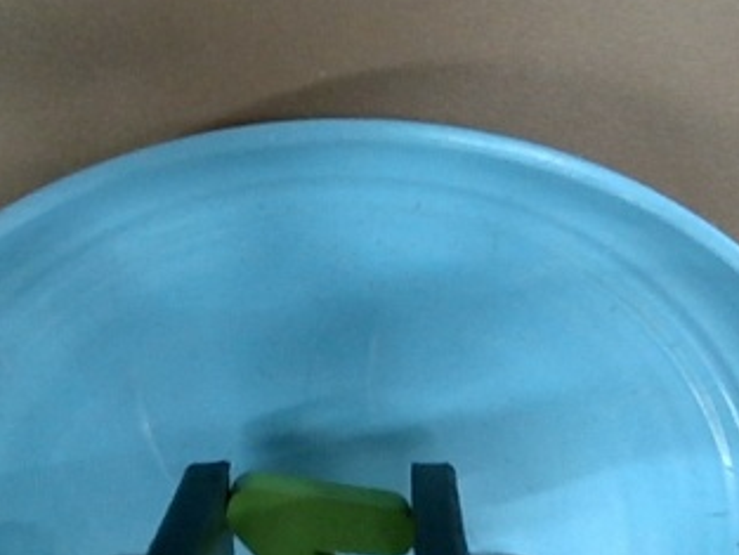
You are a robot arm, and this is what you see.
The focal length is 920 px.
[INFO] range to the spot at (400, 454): 174 millimetres.
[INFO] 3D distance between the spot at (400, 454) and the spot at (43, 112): 88 millimetres.
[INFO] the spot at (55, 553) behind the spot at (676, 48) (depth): 28 millimetres.
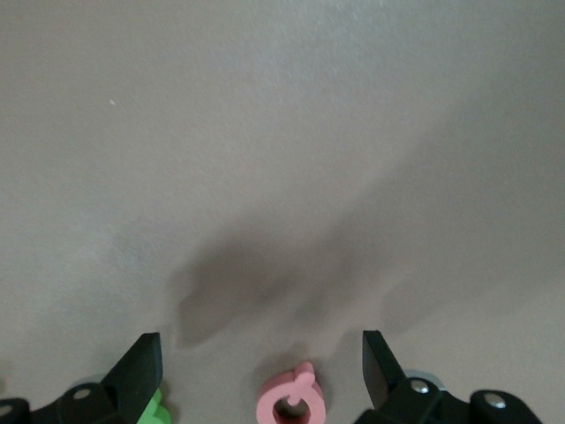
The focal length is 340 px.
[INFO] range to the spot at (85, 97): 144 millimetres.
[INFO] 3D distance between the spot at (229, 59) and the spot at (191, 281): 99 millimetres.
